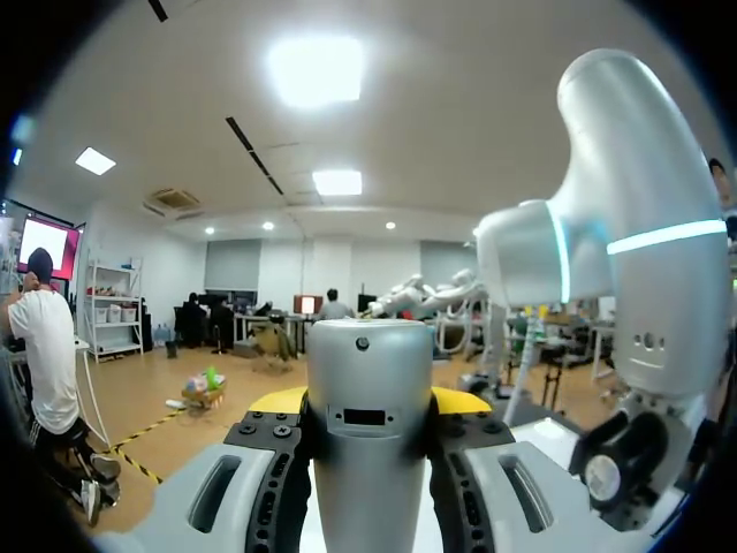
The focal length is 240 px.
[request] The point at (x=494, y=203) is how far from the camera? Tell me briefly.
[reply] Close to 3.3 m.
[request] Which lies at a shorter distance from the camera: the point at (x=462, y=84) or the point at (x=351, y=99)? Tell me briefly.
[reply] The point at (x=462, y=84) is closer to the camera.
[request] The point at (x=491, y=395) or the point at (x=555, y=429): which one is nearer the camera? Tell me briefly.
[reply] Should be the point at (x=555, y=429).
[request] Quick one: depth of the point at (x=346, y=98)? Tell me briefly.
[reply] Around 1.5 m.
